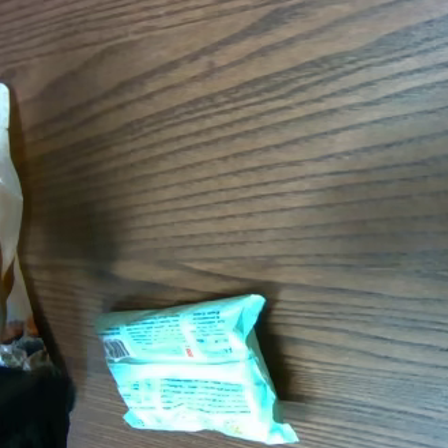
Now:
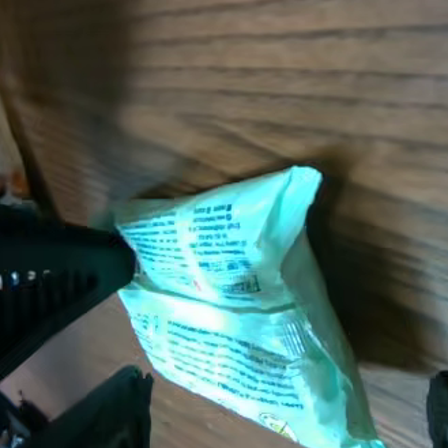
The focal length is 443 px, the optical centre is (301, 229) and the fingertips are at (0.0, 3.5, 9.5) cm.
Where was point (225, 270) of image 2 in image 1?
[213, 343]
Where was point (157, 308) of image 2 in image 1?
[151, 373]
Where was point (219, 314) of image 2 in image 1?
[203, 367]
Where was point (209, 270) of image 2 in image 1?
[203, 343]
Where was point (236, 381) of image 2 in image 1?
[209, 406]
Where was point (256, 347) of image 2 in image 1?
[225, 383]
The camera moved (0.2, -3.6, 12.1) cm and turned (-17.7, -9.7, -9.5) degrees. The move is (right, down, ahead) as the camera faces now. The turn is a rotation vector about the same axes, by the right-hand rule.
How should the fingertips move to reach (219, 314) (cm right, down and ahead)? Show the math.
In image 1: (203, 367)
Lens distortion: small
Corrected for the turn = (203, 367) rotated by (17.7, 9.7, 9.5) degrees = (273, 214)
Shift in y = 214 - 314 = -100 px
Pixels from centre = 214 - 229 = -15 px
Depth = (focal length × move down - pixels from centre × move ahead) / shift = (443 × (-3.6) - (-15) × 12.1) / (-100) = (-1594.8 - (-181.5)) / (-100) = -1413.3 / (-100) = 14.1 cm
Right of the camera = (x - centre x) × depth / focal length = (219 - 301) × 14.1 / 443 = -2.6 cm
Down from the camera = (y - centre y) × depth / focal length = (314 - 229) × 14.1 / 443 = 2.7 cm
From the fingertips = (right, down, depth) - fingertips = (-2.6, 2.7, 14.1) - (0.0, 3.5, 9.5) = (-2.6, -0.8, 4.6) cm
Is that point where the fingertips would close? no
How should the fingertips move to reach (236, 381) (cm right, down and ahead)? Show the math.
In image 1: (209, 406)
Lens distortion: small
Corrected for the turn = (209, 406) rotated by (17.7, 9.7, 9.5) degrees = (274, 249)
Shift in y = 249 - 381 = -132 px
Pixels from centre = 249 - 229 = 20 px
Depth = (focal length × move down - pixels from centre × move ahead) / shift = (443 × (-3.6) - 20 × 12.1) / (-132) = (-1594.8 - 242) / (-132) = -1836.8 / (-132) = 13.9 cm
Right of the camera = (x - centre x) × depth / focal length = (236 - 301) × 13.9 / 443 = -2.0 cm
Down from the camera = (y - centre y) × depth / focal length = (381 - 229) × 13.9 / 443 = 4.8 cm
From the fingertips = (right, down, depth) - fingertips = (-2.0, 4.8, 13.9) - (0.0, 3.5, 9.5) = (-2.0, 1.3, 4.4) cm
Is that point where the fingertips would close? no
